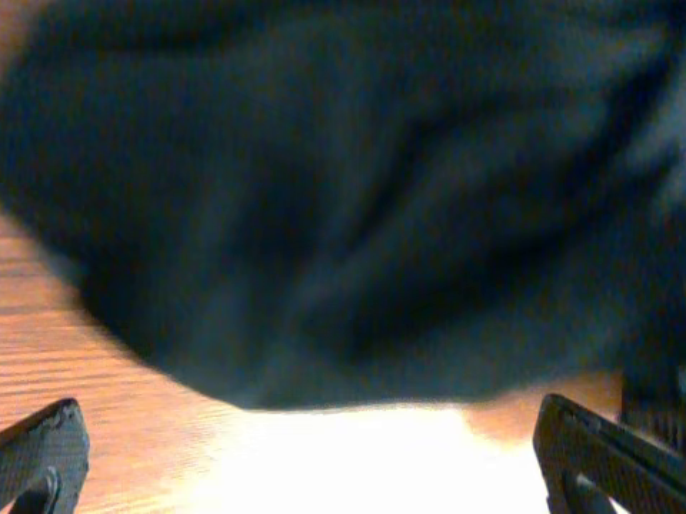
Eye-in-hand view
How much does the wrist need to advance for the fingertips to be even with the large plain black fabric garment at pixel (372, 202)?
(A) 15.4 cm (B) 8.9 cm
(B) 8.9 cm
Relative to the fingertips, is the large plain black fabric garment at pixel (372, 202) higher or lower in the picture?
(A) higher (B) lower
(A) higher
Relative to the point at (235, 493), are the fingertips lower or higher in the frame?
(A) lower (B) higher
(B) higher
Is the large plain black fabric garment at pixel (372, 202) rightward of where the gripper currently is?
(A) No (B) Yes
(B) Yes
